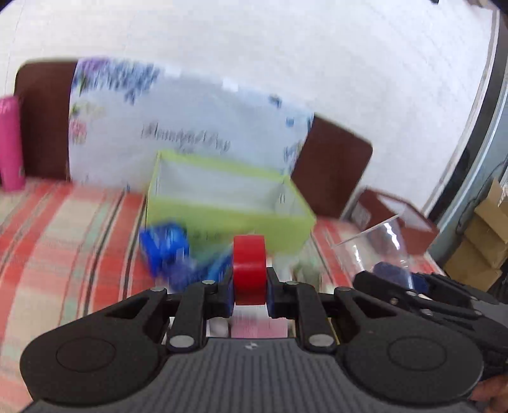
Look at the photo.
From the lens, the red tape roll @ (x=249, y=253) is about 13.1 cm away.
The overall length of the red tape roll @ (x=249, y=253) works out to 4.1 cm.
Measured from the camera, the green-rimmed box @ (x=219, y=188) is 49.4 cm away.
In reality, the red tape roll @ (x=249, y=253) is 1.8 cm wide.
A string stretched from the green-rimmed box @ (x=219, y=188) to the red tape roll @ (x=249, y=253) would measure 37.7 cm.
